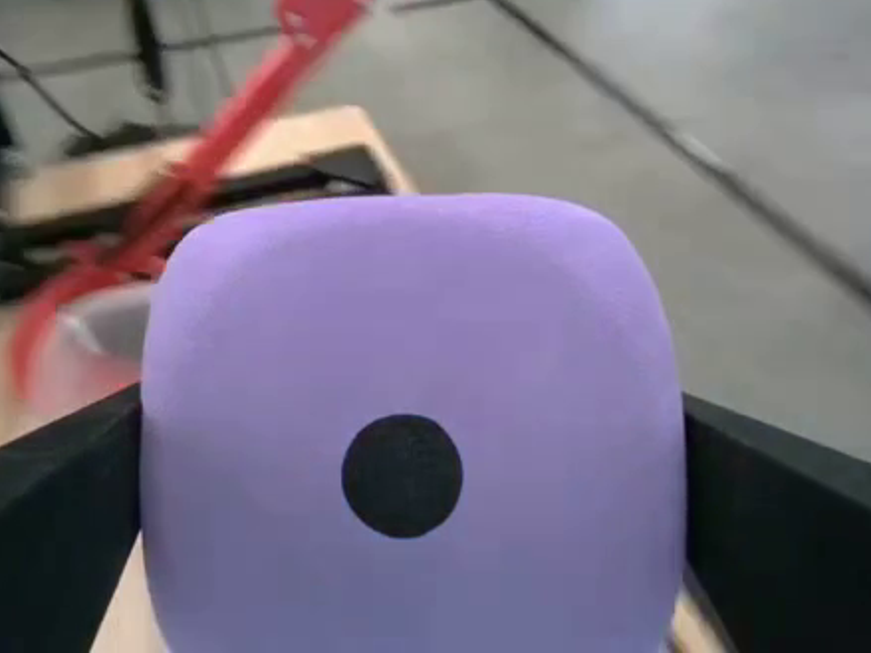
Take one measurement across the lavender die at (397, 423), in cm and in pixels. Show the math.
Real size ~ 7.5 cm
Endpoints: (145, 423), (681, 423)
Size in the image = 681 - 145 = 536 px
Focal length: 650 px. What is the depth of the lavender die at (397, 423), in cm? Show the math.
Distance = focal length * real size / size in the image = 650 * 7.5 / 536 = 9.1 cm
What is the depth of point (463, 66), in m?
2.48
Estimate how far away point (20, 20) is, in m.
2.98
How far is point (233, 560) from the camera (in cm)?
8.8
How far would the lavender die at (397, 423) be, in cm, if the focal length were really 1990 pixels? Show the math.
Distance = focal length * real size / size in the image = 1990 * 7.5 / 536 = 27.8 cm
